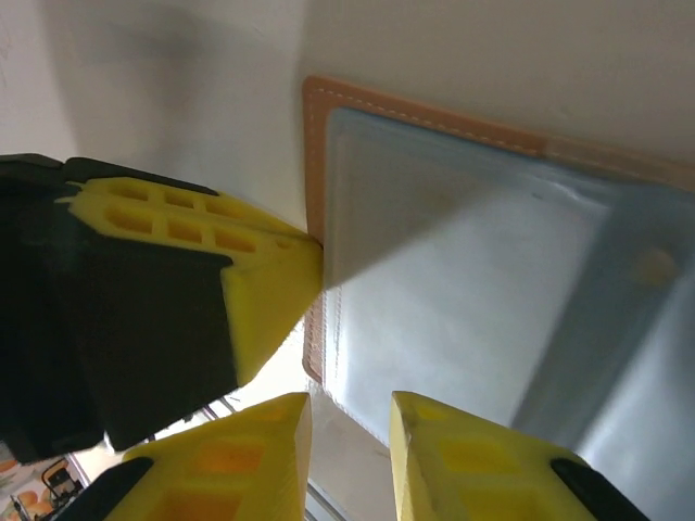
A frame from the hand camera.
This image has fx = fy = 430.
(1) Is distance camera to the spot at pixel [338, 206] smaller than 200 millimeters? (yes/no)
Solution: Yes.
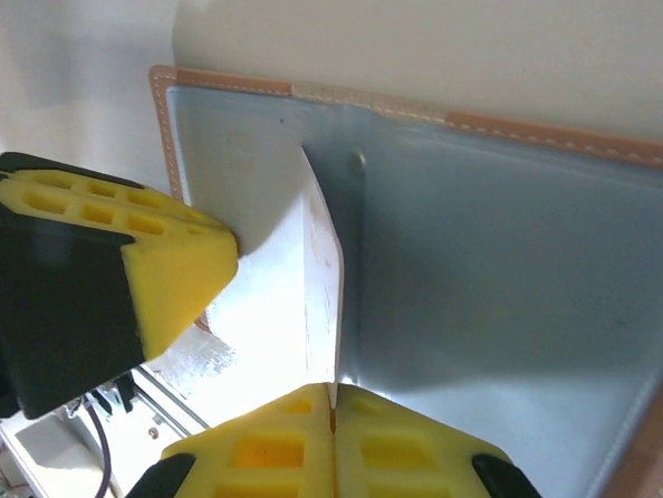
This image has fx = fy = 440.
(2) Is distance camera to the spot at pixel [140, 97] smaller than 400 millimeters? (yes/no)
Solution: Yes.
